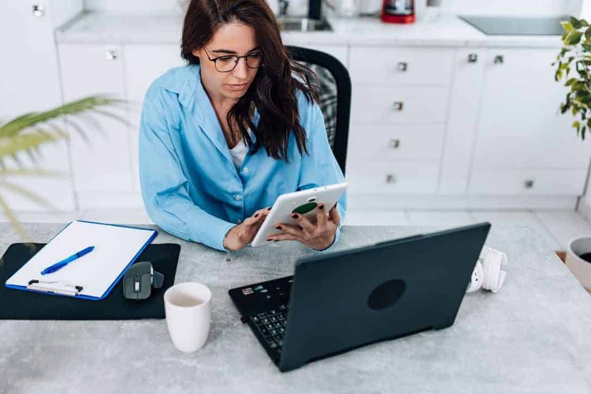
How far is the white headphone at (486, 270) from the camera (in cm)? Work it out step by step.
Opposite edges: (488, 246), (471, 292)
Real span parallel to the image plane ≈ 9.5 cm
Apparent span = √((488 − 471)² + (292 − 246)²) = 49 px
Focal length ≈ 650 px
Depth = focal length × real span / apparent span = 650 × 9.5 / 49 = 126.0 cm
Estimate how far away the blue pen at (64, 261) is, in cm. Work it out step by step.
Opposite edges: (41, 274), (95, 246)
Real span parallel to the image plane ≈ 12.1 cm
Apparent span = √((95 − 41)² + (274 − 246)²) = 61 px
Depth = focal length × real span / apparent span = 650 × 12.1 / 61 = 128.9 cm
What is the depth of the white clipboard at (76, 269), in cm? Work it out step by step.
Opposite edges: (5, 285), (156, 232)
Real span parallel to the image plane ≈ 32.6 cm
Apparent span = √((156 − 5)² + (285 − 232)²) = 160 px
Depth = focal length × real span / apparent span = 650 × 32.6 / 160 = 132.4 cm
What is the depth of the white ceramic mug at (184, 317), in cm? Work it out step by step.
Opposite edges: (187, 281), (187, 352)
Real span parallel to the image plane ≈ 11.5 cm
Apparent span = 352 − 281 = 71 px
Depth = focal length × real span / apparent span = 650 × 11.5 / 71 = 105.3 cm
